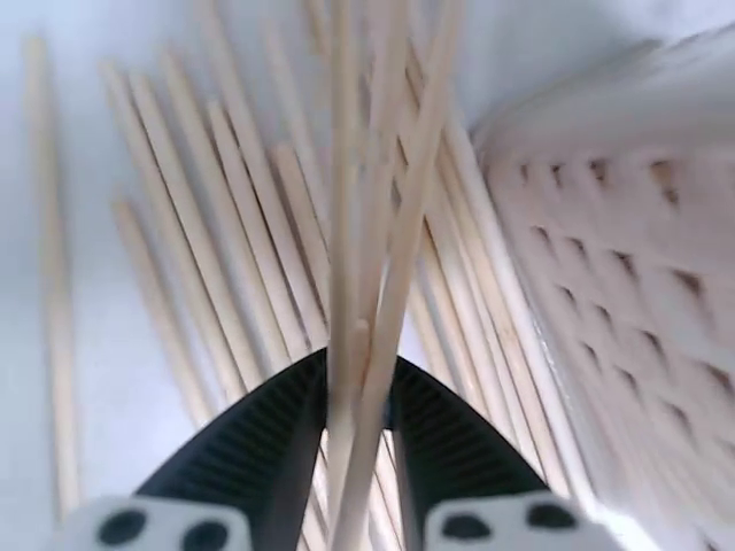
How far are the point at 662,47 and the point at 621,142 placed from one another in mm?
92

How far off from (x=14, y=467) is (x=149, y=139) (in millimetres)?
104

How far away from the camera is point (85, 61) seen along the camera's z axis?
0.13 metres

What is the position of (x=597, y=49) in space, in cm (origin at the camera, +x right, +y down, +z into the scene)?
(6.1, -6.3, 14.5)

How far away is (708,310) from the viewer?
0.07 metres

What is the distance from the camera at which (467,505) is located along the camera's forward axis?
0.253 ft

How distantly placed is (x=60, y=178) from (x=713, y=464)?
0.16 meters

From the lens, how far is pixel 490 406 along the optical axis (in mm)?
162

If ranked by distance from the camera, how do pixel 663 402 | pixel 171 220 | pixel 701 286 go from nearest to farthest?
pixel 701 286 < pixel 663 402 < pixel 171 220

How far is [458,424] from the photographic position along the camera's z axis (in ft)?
0.33

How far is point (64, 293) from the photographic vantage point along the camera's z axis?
5.59 inches

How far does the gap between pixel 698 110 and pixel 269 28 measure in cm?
10.4

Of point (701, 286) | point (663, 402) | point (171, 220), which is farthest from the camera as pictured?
point (171, 220)

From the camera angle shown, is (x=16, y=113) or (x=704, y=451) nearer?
(x=704, y=451)

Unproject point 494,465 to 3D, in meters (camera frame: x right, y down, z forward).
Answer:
(0.020, 0.033, 0.089)

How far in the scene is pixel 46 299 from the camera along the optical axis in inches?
5.58

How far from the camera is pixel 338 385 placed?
0.13 metres

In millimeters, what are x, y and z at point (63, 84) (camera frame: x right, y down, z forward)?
(-80, -48, 131)

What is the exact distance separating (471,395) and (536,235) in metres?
0.06

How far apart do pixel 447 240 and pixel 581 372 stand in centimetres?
5.4

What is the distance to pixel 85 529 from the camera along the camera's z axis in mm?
70

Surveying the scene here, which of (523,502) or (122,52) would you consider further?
(122,52)

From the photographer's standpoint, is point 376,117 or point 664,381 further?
point 376,117
